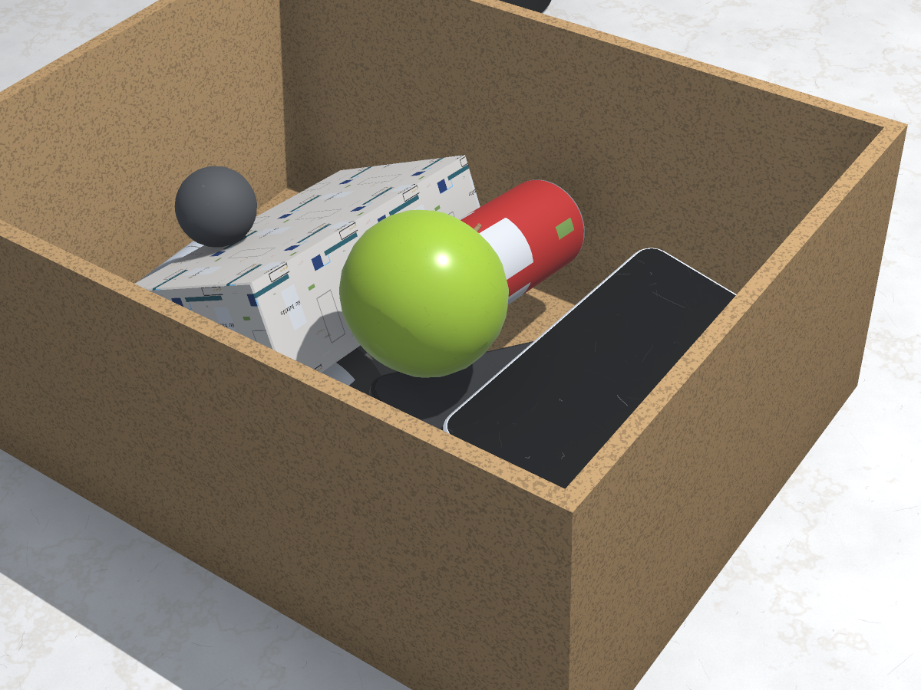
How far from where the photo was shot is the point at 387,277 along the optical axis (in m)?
0.648

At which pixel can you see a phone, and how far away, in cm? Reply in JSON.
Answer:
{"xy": [591, 367], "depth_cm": 69.8}

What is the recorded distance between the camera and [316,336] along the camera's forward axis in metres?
0.723

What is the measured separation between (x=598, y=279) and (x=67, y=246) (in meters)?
0.308

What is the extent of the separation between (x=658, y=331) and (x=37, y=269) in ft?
0.961

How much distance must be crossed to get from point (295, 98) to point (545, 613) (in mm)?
481

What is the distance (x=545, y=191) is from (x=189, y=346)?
270mm

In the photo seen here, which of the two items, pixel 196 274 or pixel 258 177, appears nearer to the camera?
pixel 196 274

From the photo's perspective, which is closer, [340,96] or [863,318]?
[863,318]

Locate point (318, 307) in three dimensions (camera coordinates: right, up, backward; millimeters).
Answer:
(-71, 19, -724)

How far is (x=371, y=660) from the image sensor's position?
67.4cm

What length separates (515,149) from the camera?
0.851 meters

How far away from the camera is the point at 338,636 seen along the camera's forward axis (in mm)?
681

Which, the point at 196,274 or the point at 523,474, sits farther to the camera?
the point at 196,274

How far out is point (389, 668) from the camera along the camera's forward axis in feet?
2.193

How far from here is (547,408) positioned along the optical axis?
68.3cm

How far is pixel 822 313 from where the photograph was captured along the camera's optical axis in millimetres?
694

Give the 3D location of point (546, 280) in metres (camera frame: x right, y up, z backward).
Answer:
(0.052, 0.039, -0.884)
